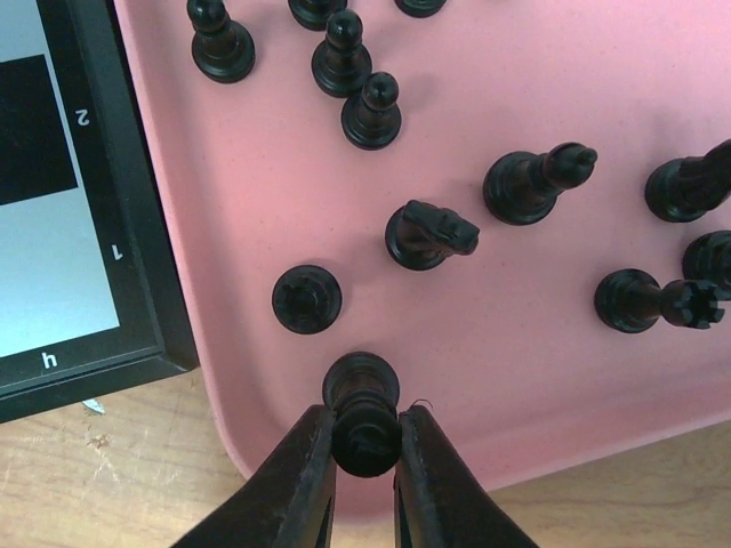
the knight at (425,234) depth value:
9.7 centimeters
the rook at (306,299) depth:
10.9 centimeters
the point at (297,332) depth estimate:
11.3 centimeters
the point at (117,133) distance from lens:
10.2 centimeters
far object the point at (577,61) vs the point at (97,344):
the point at (577,61)
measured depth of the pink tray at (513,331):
12.1 centimeters
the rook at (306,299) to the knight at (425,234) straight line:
3.3 centimeters
